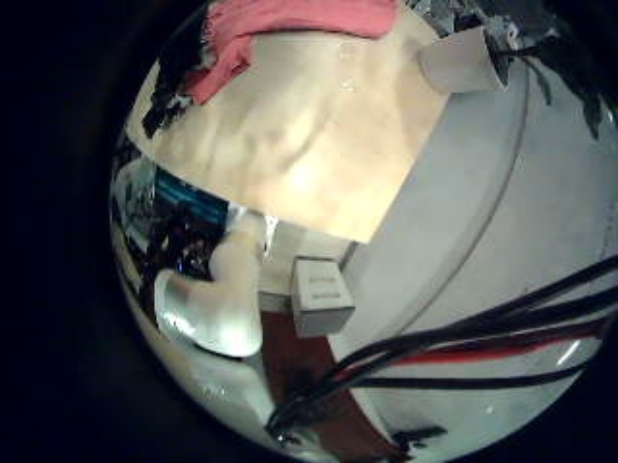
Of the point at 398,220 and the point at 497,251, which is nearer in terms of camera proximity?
the point at 497,251

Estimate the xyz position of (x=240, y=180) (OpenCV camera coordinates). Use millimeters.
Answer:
(-282, -51, 242)

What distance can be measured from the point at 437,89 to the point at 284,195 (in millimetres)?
525

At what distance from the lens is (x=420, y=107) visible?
36.3cm

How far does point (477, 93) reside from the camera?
72.9 centimetres

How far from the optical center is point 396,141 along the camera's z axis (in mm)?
376

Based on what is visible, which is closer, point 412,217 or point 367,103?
point 367,103

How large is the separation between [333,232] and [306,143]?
24.2 cm

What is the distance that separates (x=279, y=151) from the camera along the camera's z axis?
263 mm

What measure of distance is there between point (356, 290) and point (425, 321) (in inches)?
25.23

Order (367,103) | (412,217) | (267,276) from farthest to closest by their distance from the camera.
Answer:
(267,276)
(412,217)
(367,103)

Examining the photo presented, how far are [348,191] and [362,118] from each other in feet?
0.607

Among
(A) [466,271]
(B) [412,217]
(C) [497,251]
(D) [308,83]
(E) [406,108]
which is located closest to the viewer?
(D) [308,83]

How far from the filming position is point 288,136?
0.850 feet

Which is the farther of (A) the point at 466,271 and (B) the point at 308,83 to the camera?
(A) the point at 466,271

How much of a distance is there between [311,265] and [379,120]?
1.217 meters

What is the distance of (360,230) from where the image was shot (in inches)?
17.19

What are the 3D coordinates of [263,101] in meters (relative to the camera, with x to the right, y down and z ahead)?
(-0.215, -0.206, 0.206)

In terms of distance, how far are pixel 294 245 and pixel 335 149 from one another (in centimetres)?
110.0

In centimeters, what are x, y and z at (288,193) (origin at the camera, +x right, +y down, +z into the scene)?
(-18.9, -2.3, 30.5)

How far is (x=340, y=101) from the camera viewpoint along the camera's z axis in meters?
0.276

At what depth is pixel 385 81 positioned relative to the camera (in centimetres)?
29.4

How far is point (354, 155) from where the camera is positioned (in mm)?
341
